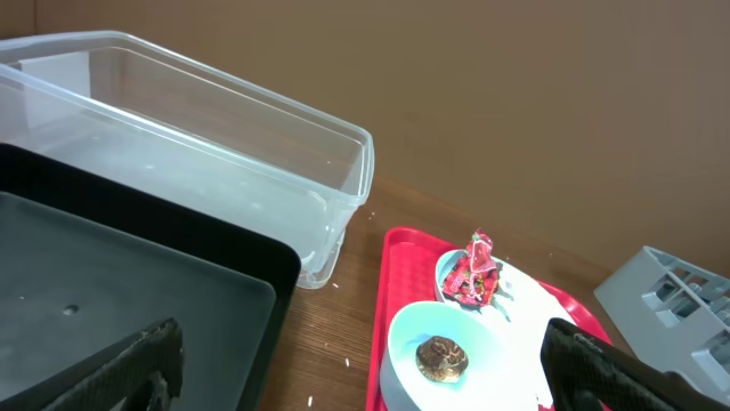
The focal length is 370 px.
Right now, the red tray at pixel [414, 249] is 0.379 meters from the gripper tips.
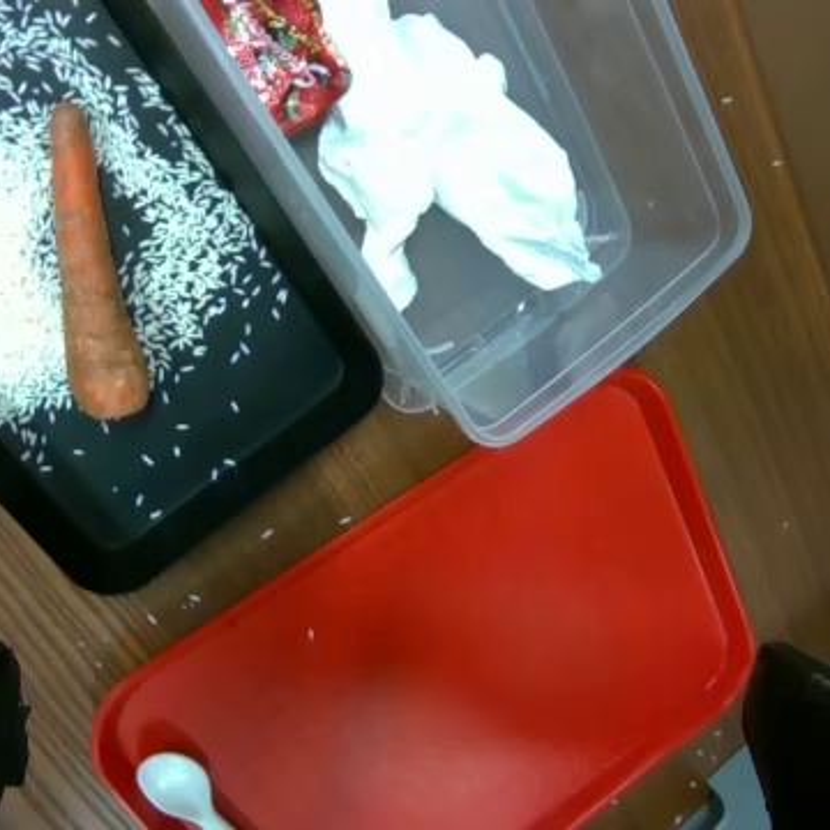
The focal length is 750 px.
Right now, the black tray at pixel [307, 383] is 0.327 meters from the gripper tips.
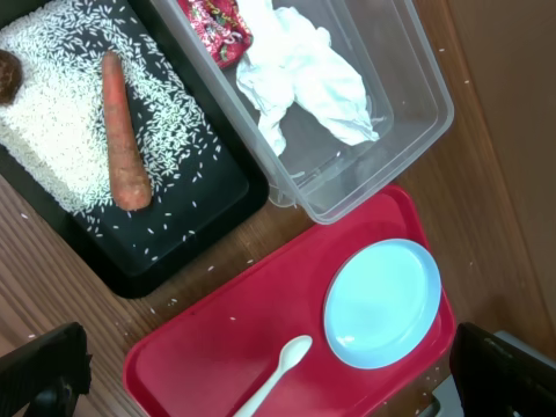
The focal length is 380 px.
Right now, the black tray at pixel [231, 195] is 0.327 meters from the gripper tips.
